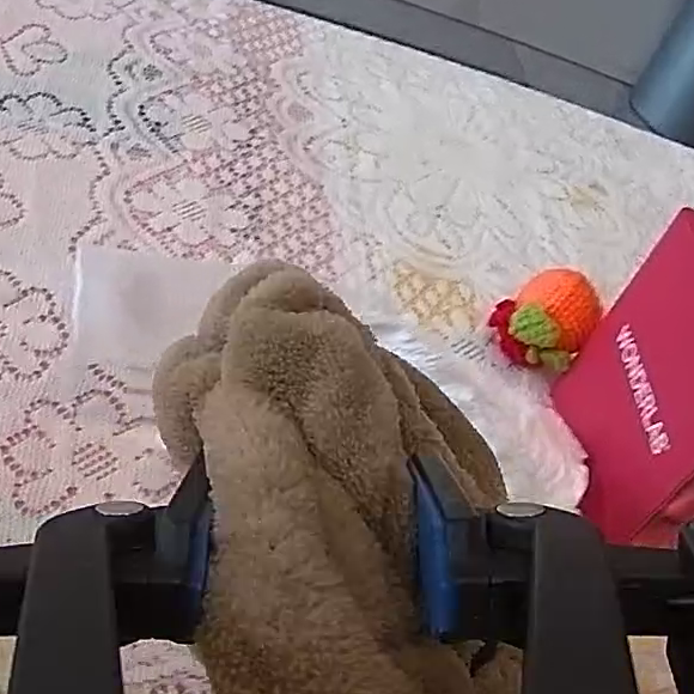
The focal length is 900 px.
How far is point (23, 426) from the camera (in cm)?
29.6
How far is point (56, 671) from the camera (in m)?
0.069
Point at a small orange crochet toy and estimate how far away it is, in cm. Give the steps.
Location: (547, 316)
Edge pixels: (506, 361), (589, 279)
Size in the image = √((589 − 506)² + (361 − 279)²) = 117 px
Actual size ≈ 5.5 cm
Depth = focal length × actual size ÷ size in the image = 900 × 5.5 ÷ 117 = 42.3 cm
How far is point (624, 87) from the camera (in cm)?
189.3
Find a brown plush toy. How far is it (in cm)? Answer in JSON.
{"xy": [312, 478], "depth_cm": 12.9}
